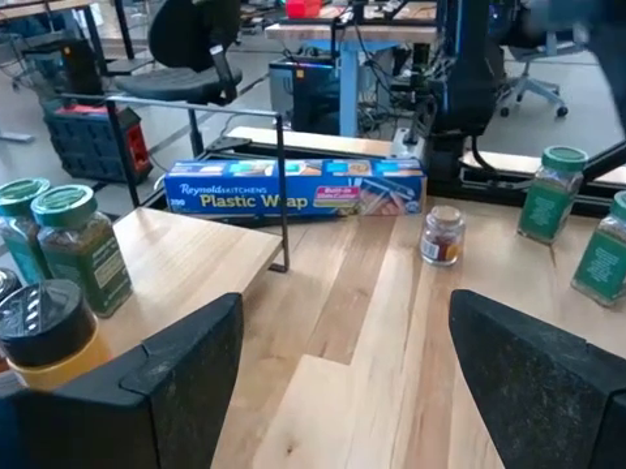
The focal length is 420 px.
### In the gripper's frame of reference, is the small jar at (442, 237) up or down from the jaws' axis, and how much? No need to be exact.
10 cm down.

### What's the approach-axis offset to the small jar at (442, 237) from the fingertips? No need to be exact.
34 cm.

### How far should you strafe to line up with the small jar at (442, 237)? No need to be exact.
14 cm to the right.

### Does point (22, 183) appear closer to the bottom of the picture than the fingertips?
No.

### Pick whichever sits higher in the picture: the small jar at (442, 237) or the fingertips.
The small jar at (442, 237).

